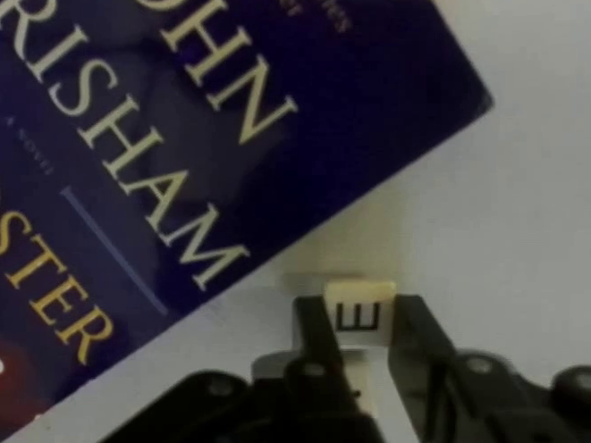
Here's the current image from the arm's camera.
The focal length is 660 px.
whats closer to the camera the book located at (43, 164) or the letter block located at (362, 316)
the book
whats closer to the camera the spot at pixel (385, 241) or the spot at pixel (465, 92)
the spot at pixel (465, 92)
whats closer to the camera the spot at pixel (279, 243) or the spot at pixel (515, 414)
the spot at pixel (515, 414)
